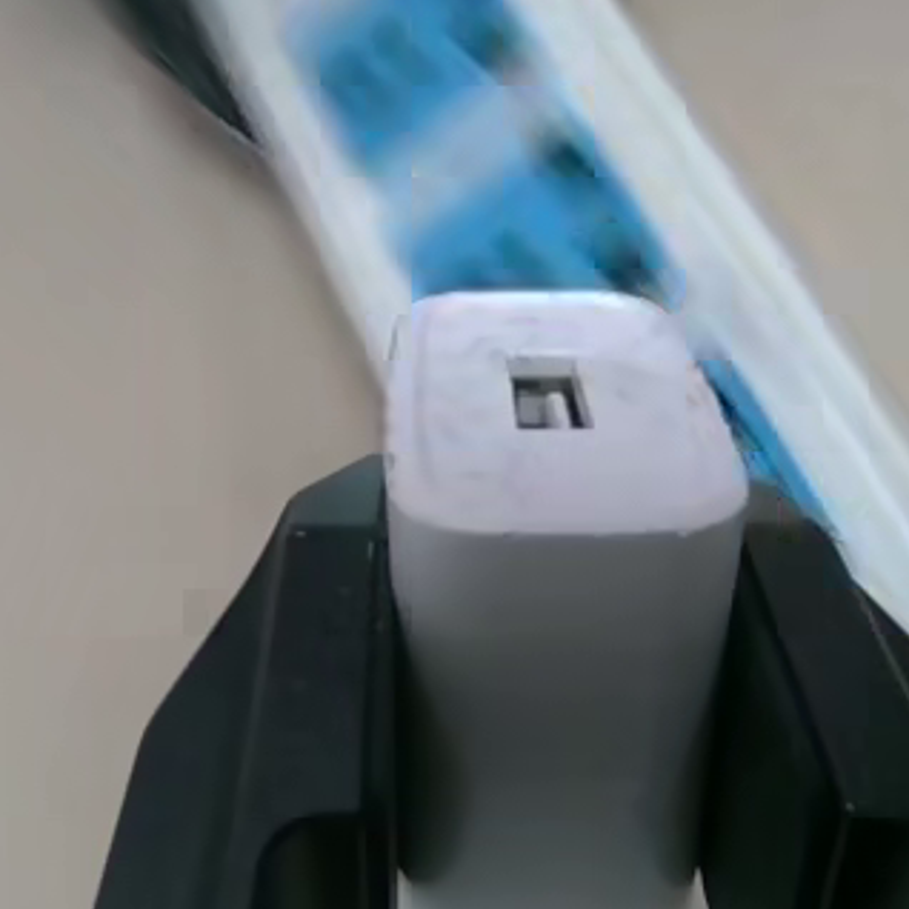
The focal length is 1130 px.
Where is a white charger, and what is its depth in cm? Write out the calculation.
Position in the image: (567, 484)
Edge pixels: (407, 661), (716, 661)
Span in the image = 716 - 407 = 309 px
Real span ≈ 2.0 cm
Distance from the camera = focal length × real span / span in the image = 1130 × 2.0 / 309 = 7.3 cm
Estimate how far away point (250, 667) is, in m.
0.07
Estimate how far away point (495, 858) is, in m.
0.08
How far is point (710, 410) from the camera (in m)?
0.08
